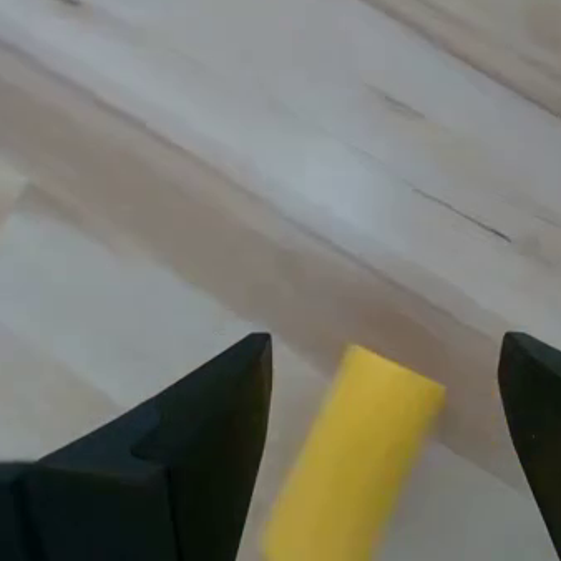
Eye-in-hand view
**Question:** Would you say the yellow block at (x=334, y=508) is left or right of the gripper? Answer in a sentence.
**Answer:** In this image, the yellow block at (x=334, y=508) sits on the gripper's left.

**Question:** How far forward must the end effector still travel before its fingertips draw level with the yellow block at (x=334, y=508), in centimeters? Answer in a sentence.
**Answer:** To be level with the yellow block at (x=334, y=508), the gripper must still advance 1.4 centimeters.

